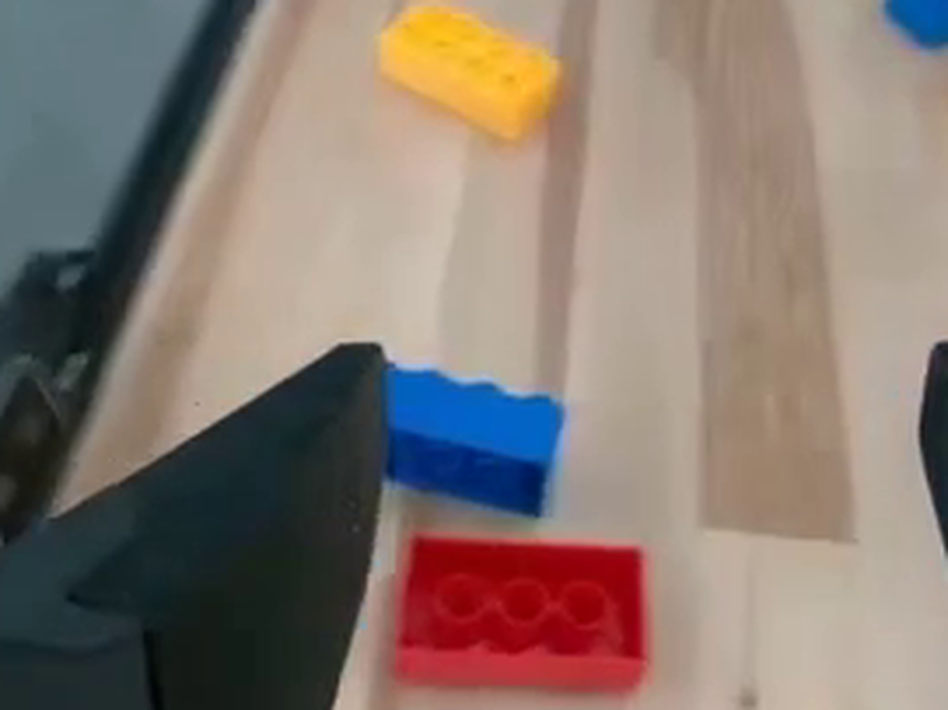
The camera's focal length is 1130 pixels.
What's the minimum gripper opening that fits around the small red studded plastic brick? I'd put it at 3.6 cm.
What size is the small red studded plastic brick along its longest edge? Maybe 6.2 cm.
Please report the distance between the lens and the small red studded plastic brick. Approximately 29.0 cm.
